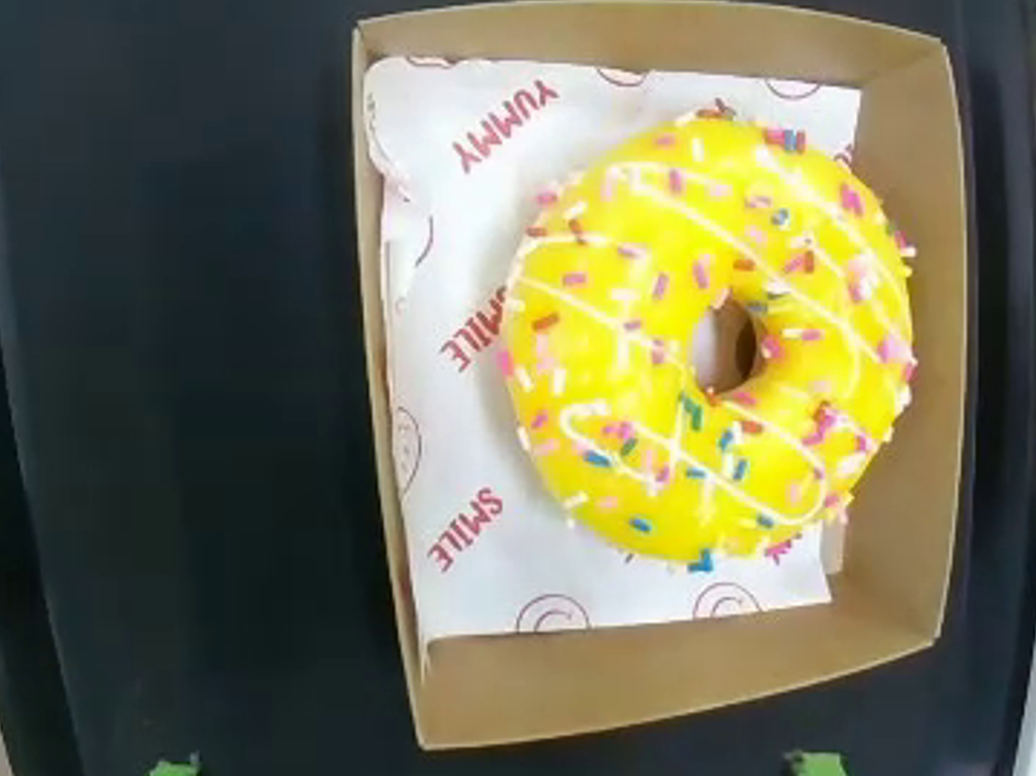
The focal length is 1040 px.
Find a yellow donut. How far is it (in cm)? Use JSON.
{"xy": [708, 209], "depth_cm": 19.0}
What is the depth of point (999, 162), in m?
0.240
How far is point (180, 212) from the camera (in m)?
0.208
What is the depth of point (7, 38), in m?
0.192
